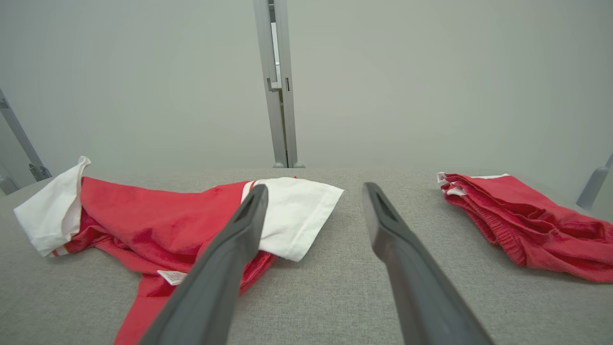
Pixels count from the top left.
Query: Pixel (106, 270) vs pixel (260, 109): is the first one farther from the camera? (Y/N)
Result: N
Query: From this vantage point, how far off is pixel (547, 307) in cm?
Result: 20 cm
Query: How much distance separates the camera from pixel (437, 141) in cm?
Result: 69 cm
